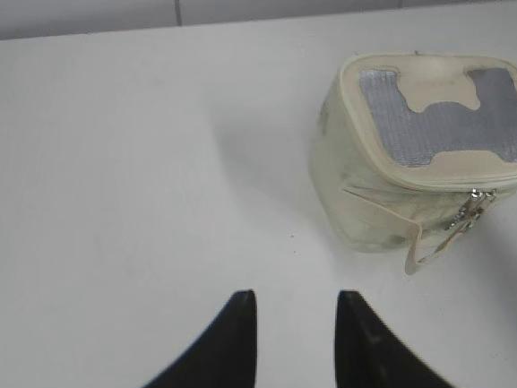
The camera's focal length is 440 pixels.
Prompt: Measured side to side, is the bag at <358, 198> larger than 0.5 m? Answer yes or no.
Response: No.

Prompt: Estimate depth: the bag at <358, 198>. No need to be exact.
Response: Approx. 40 cm.

